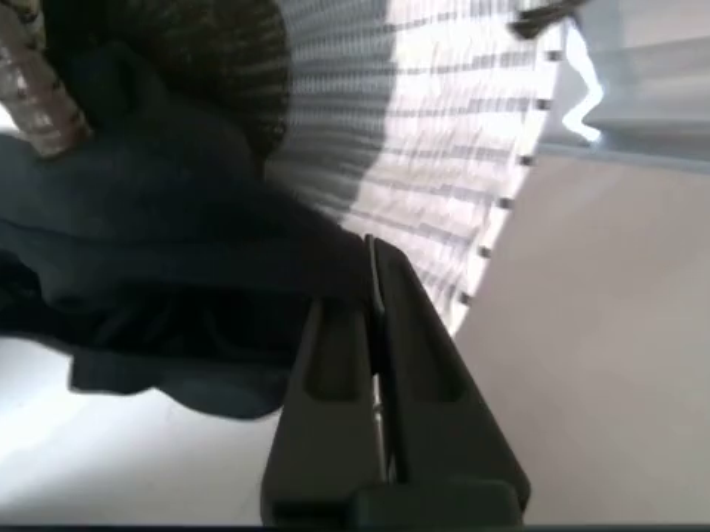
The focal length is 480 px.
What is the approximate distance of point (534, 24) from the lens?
1.004 ft

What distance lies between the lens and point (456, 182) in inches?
13.71

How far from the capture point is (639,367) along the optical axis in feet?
2.473

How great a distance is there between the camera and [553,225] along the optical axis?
3.112 feet

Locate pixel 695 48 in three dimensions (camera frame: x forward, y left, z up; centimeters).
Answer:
(85.0, -58.3, 37.4)

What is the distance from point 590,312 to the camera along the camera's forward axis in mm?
832

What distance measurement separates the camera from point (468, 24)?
335 millimetres

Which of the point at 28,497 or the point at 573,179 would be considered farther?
the point at 573,179

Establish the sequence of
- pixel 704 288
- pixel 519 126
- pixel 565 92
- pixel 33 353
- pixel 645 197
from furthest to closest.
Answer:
1. pixel 565 92
2. pixel 645 197
3. pixel 704 288
4. pixel 33 353
5. pixel 519 126

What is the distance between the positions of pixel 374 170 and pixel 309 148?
0.298 ft

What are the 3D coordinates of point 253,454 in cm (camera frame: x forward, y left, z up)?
(79.6, 17.2, -31.9)

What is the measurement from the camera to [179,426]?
0.700 metres

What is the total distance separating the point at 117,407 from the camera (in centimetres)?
63.9

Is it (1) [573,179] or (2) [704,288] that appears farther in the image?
(1) [573,179]

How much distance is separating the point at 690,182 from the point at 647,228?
11.3cm

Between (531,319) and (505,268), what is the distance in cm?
12.2

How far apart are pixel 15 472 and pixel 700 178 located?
1.148 m

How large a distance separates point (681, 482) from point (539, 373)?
9.20 inches

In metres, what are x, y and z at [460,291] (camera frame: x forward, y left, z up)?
(0.325, -0.070, -0.017)

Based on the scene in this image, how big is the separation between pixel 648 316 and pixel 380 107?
621 millimetres

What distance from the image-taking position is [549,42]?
305mm

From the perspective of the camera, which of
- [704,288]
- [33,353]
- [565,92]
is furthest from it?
[565,92]

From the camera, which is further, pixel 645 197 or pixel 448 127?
pixel 645 197
